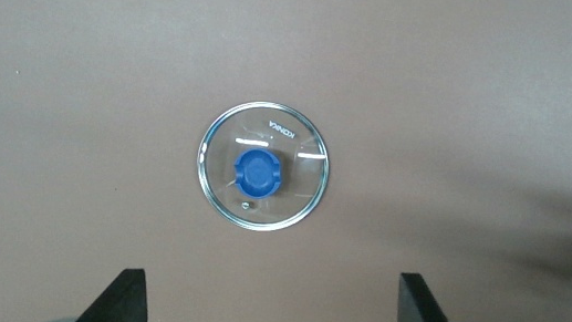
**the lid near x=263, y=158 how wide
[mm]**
Around 173 mm across.

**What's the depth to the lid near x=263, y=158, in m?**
0.518 m.

